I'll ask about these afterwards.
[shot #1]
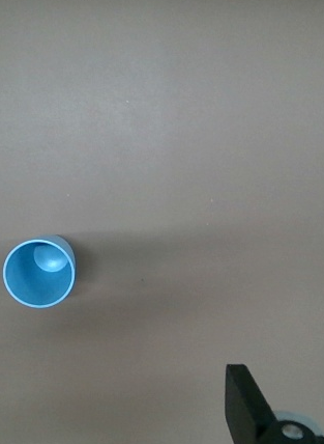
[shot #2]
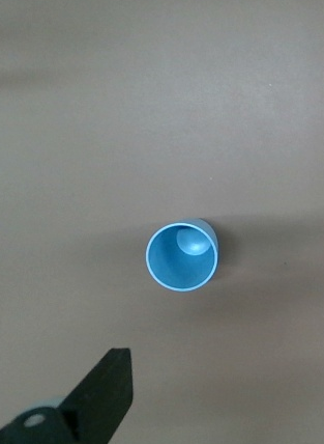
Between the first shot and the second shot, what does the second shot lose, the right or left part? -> Right.
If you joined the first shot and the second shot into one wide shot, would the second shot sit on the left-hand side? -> Yes.
